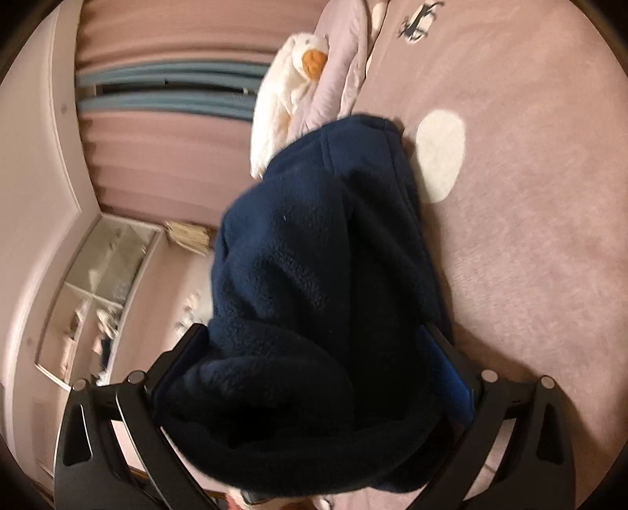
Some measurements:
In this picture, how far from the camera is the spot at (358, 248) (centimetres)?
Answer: ~12.7 centimeters
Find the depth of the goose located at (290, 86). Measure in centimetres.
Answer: ~61.4 centimeters
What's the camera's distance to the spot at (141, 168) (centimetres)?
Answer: ~144.2 centimeters
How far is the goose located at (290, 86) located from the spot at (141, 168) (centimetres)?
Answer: ~154.3 centimeters
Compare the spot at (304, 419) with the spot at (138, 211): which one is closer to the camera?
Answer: The spot at (304, 419)
